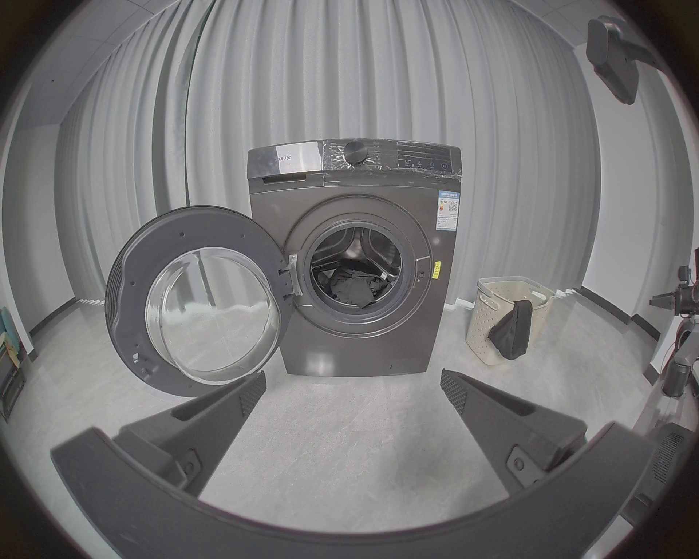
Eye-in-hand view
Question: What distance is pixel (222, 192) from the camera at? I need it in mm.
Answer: 933 millimeters

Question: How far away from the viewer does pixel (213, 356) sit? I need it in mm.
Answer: 376 millimeters

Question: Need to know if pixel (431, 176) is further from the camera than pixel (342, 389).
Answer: no

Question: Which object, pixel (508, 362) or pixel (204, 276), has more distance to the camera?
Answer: pixel (508, 362)

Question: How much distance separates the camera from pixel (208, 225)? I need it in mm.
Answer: 314 millimeters

